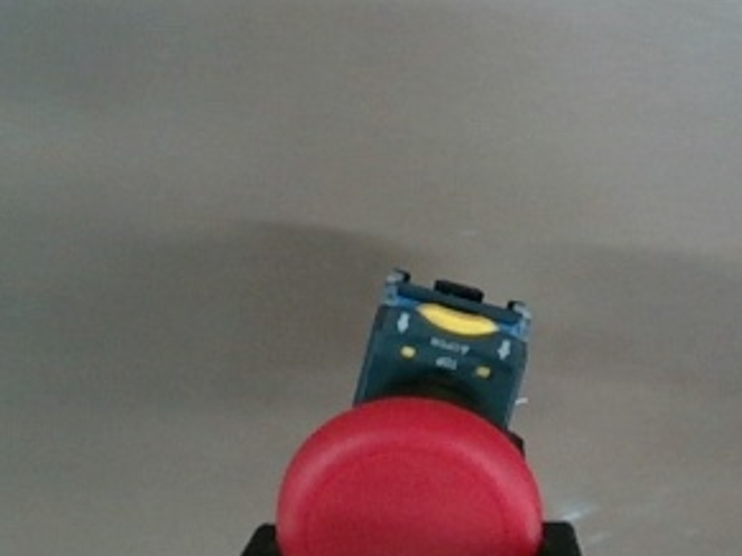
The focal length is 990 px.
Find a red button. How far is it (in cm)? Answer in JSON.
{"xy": [409, 503], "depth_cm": 14.2}
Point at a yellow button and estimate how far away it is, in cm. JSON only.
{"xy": [455, 322], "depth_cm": 17.9}
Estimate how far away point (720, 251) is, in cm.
26.6
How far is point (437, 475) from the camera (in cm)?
14.1
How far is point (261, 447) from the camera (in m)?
0.281
